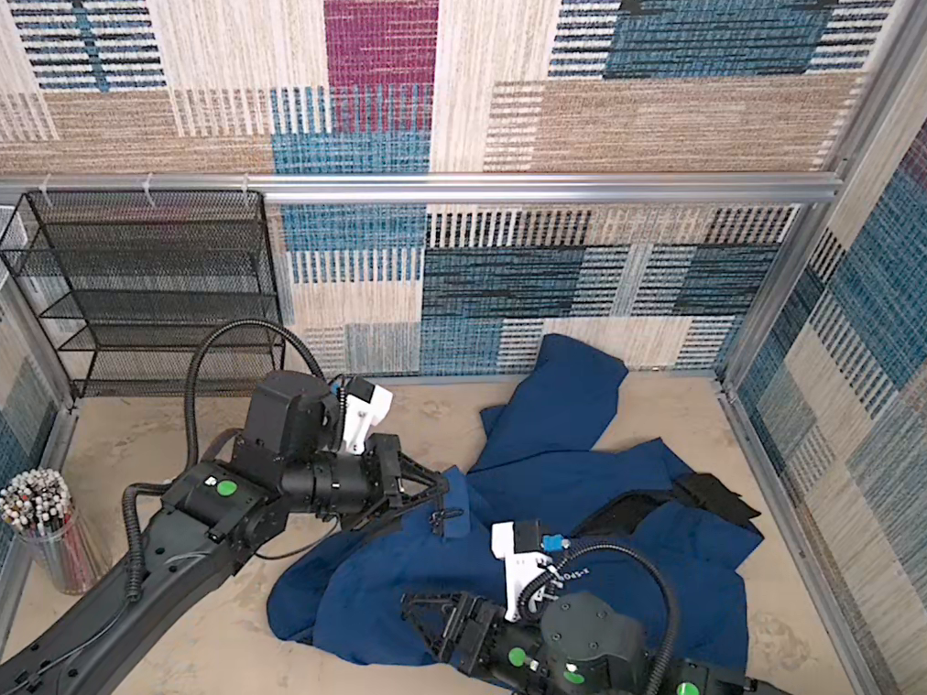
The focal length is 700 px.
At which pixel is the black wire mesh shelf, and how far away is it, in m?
(136, 292), 1.119 m
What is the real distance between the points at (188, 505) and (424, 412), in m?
0.691
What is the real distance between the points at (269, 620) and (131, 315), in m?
0.574
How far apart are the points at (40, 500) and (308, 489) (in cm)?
42.0
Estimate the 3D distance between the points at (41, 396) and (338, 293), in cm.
54.6
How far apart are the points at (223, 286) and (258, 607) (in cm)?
51.2
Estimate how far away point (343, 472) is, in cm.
63.4
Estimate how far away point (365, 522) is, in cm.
67.1
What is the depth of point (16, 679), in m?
0.434
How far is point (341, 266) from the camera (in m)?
1.088
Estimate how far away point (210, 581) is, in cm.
53.1
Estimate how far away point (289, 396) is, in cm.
56.5
